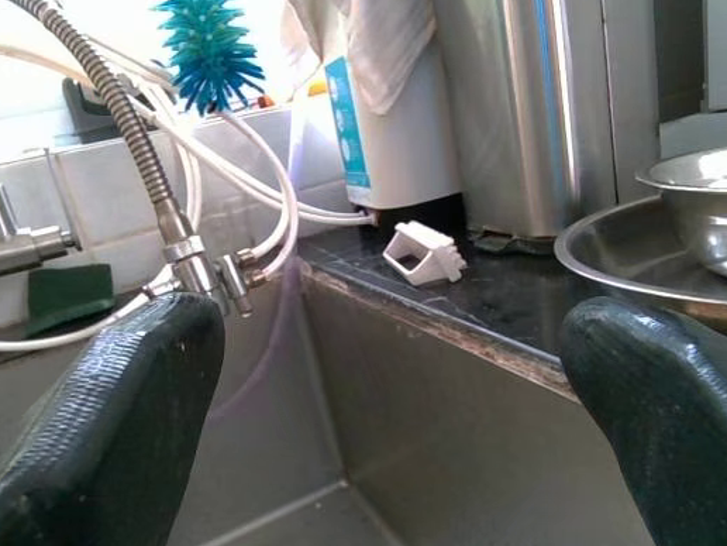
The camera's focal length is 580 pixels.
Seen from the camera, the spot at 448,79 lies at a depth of 37.2cm.
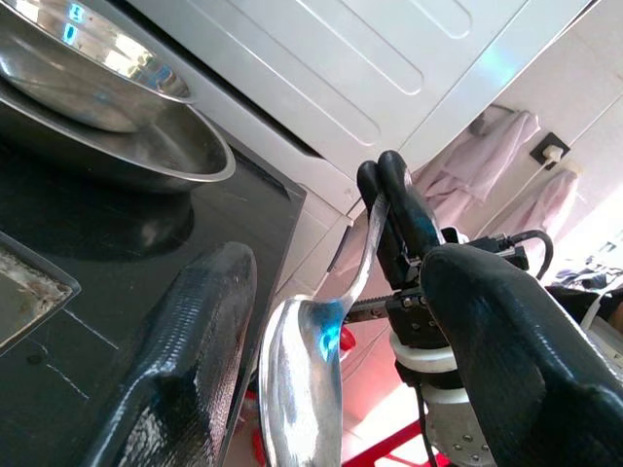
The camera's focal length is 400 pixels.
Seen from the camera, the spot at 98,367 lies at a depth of 14.9cm.
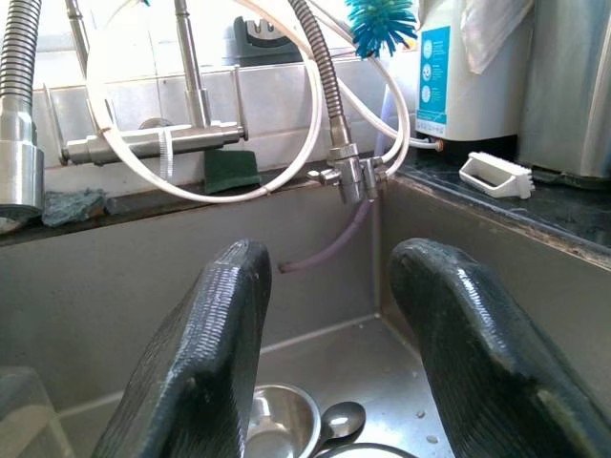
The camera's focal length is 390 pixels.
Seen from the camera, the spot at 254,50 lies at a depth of 46.5cm.
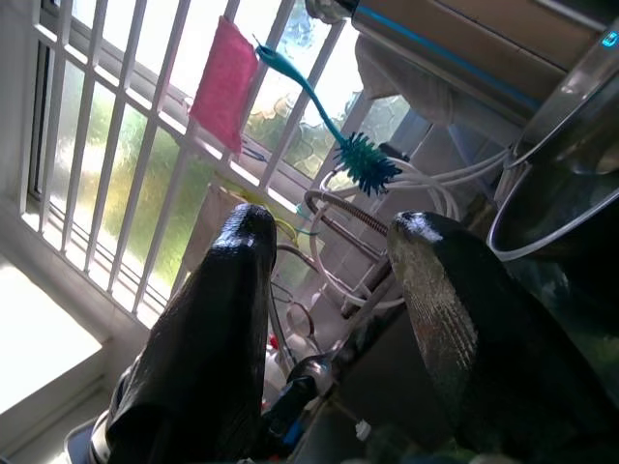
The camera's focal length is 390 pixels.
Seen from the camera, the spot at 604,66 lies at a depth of 22.5cm.
